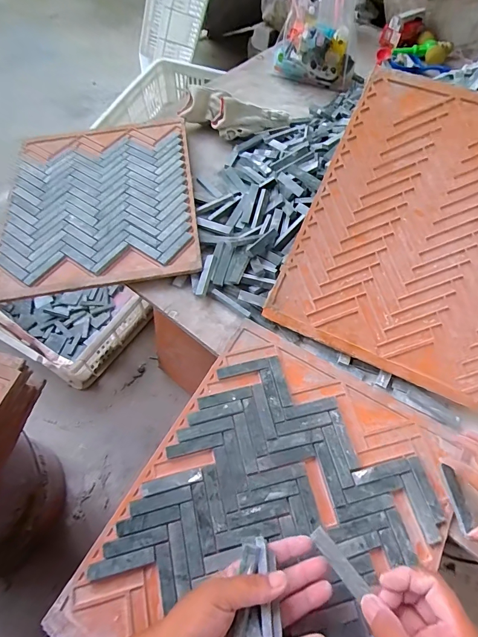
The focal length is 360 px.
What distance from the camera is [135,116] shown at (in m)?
1.006

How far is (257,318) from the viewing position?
48.6 cm

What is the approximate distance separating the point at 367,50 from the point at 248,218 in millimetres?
609

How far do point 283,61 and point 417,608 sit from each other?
0.874m

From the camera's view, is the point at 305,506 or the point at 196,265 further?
the point at 196,265

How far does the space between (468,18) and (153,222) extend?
86.6 cm

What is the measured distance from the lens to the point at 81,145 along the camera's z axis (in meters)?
0.590

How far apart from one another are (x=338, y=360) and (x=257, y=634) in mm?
280

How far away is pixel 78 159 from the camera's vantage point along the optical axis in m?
0.576

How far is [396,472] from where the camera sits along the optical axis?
15.34 inches

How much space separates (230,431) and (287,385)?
0.088m

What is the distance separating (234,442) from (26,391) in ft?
1.042

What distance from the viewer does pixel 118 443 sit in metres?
0.866

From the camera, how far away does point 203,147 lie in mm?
640

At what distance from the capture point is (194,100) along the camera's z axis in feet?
2.022

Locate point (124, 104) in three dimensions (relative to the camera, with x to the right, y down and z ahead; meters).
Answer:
(-0.311, -0.583, 0.954)

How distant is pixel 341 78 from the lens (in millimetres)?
714

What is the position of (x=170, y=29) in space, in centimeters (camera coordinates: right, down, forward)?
(-21.3, -90.0, 108.2)

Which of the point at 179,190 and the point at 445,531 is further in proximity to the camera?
the point at 179,190

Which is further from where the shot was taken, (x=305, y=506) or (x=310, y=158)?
(x=310, y=158)

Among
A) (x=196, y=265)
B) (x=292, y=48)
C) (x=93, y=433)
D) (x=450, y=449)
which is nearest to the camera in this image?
(x=450, y=449)

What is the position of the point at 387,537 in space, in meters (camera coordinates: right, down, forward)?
(0.149, 0.220, 0.363)

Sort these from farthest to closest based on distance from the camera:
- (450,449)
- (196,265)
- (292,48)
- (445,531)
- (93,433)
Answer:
(93,433), (292,48), (196,265), (450,449), (445,531)
